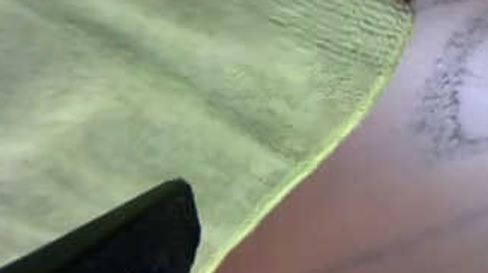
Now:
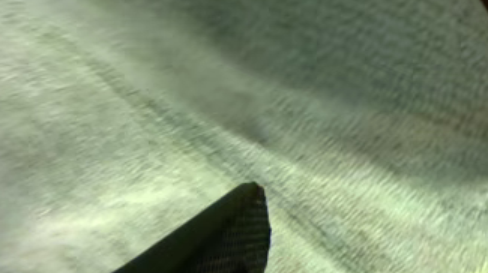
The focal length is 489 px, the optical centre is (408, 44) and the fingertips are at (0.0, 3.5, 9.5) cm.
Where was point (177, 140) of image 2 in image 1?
[101, 49]
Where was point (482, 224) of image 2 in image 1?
[353, 61]
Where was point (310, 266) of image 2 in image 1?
[230, 150]
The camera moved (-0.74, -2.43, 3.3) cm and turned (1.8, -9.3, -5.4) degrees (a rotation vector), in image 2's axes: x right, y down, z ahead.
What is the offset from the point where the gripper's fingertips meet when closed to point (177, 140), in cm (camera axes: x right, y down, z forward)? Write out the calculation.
Match in image 1: (101, 49)
Lens distortion: small
With the camera's turn undone = (101, 49) rotated by (-1.8, 9.3, 5.4) degrees = (202, 40)
Parallax in y = 40 − 140 = -100 px
Pixels from centre = 40 − 44 = -4 px
Depth = (focal length × move down − pixels from centre × move ahead) / parallax = (489 × (-2.43) − (-4) × 3.3) / (-100) = (-1188.27 − (-13.2)) / (-100) = -1175.07 / (-100) = 11.8 cm
Right of the camera = (x − centre x) × depth / focal length = (177 − 408) × 11.8 / 489 = -5.6 cm
Down from the camera = (y − centre y) × depth / focal length = (140 − 44) × 11.8 / 489 = 2.3 cm
Offset = (right, down, depth) − fingertips = (-5.6, 2.3, 11.8) − (0.0, 3.5, 9.5) = (-5.6, -1.2, 2.3) cm
Would the fingertips close on that exact spot? no
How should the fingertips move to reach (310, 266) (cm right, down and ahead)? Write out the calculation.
Match in image 1: (230, 150)
Lens distortion: small
With the camera's turn undone = (230, 150) rotated by (-1.8, 9.3, 5.4) degrees = (305, 148)
Parallax in y = 148 − 266 = -118 px
Pixels from centre = 148 − 44 = 104 px
Depth = (focal length × move down − pixels from centre × move ahead) / parallax = (489 × (-2.43) − 104 × 3.3) / (-118) = (-1188.27 − 343.2) / (-118) = -1531.47 / (-118) = 13.0 cm
Right of the camera = (x − centre x) × depth / focal length = (310 − 408) × 13.0 / 489 = -2.6 cm
Down from the camera = (y − centre y) × depth / focal length = (266 − 44) × 13.0 / 489 = 5.9 cm
Offset = (right, down, depth) − fingertips = (-2.6, 5.9, 13.0) − (0.0, 3.5, 9.5) = (-2.6, 2.4, 3.5) cm
Would the fingertips close on that exact spot? no
